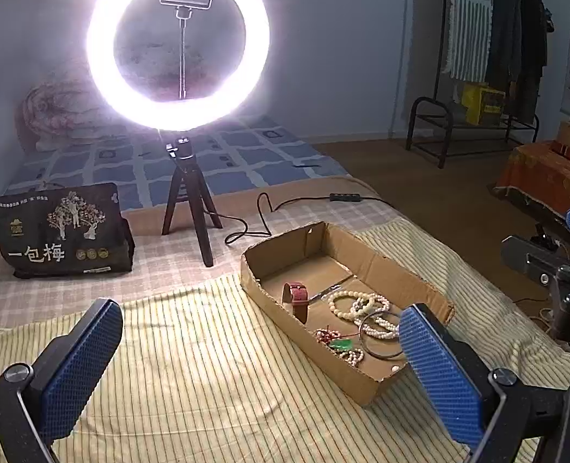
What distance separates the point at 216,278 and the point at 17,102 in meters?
1.06

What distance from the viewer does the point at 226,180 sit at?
84.9cm

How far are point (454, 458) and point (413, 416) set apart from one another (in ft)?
0.25

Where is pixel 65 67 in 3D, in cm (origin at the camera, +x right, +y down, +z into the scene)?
(-77.7, -57.7, 90.3)

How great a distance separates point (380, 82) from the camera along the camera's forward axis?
2.07 metres

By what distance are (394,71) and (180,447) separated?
7.802ft

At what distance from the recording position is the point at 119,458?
25.7cm

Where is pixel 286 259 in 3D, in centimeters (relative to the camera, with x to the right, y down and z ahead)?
(0.3, 4.5, 53.0)

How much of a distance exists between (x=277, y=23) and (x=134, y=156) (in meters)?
1.20

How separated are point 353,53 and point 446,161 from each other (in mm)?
926

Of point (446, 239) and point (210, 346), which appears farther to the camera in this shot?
point (446, 239)

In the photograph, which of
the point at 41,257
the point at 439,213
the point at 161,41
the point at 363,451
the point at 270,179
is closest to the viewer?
the point at 363,451

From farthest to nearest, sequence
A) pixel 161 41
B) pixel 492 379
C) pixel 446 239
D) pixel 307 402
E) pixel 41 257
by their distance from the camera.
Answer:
pixel 446 239 → pixel 41 257 → pixel 161 41 → pixel 307 402 → pixel 492 379

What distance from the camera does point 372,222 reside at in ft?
2.22

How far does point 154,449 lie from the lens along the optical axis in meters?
0.27

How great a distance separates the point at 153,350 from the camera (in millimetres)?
384

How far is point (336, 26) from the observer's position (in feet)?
5.69

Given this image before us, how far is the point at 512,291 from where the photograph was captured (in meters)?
0.99

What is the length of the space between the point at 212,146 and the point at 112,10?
75.3 centimetres

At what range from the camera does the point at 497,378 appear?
70mm

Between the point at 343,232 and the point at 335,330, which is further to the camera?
the point at 343,232

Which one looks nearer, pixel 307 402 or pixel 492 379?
pixel 492 379

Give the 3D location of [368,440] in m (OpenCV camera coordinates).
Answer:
(0.094, 0.225, 0.303)
